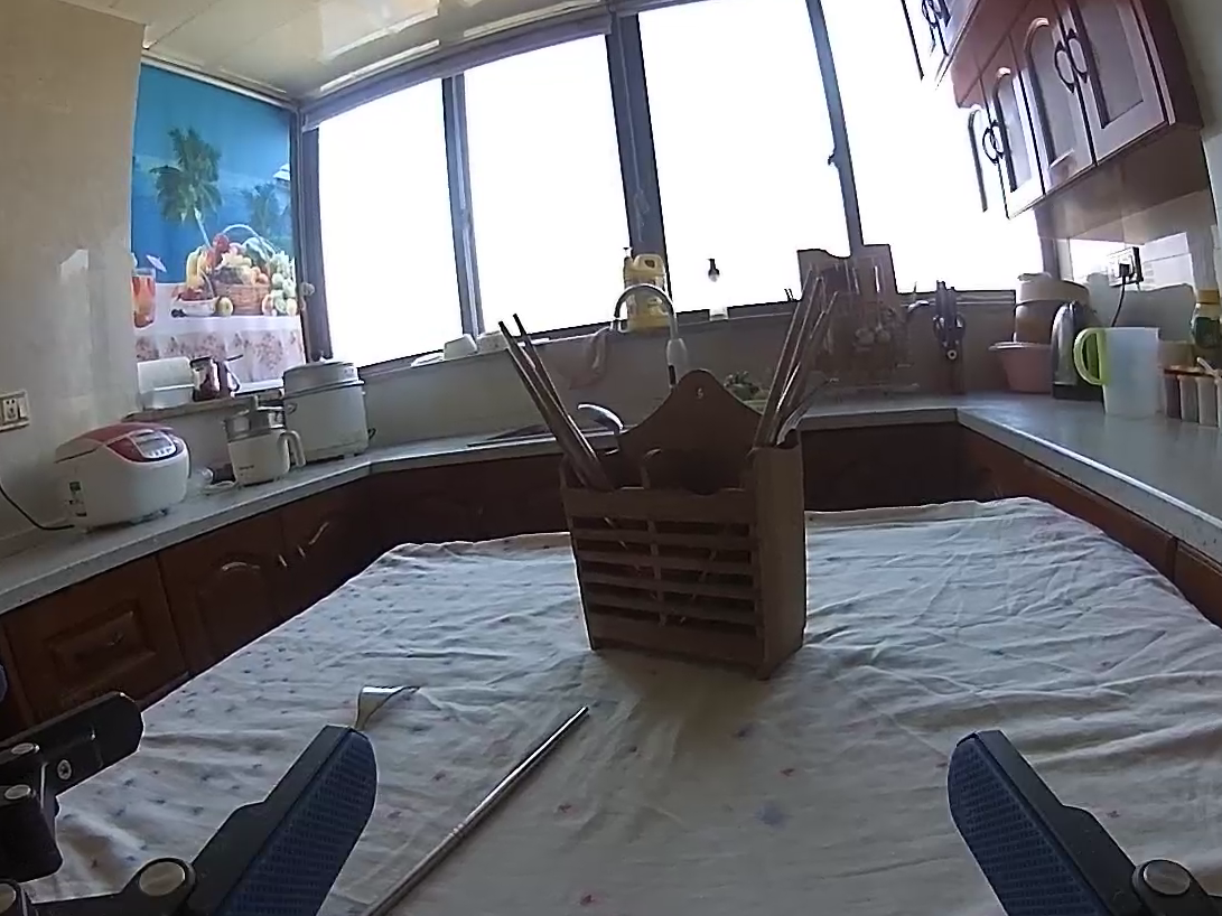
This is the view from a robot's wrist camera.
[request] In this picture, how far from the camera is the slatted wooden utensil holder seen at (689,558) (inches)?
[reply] The slatted wooden utensil holder seen at (689,558) sits about 16.5 in away.
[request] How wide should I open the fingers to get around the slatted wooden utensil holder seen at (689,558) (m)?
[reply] Approximately 0.155 m.
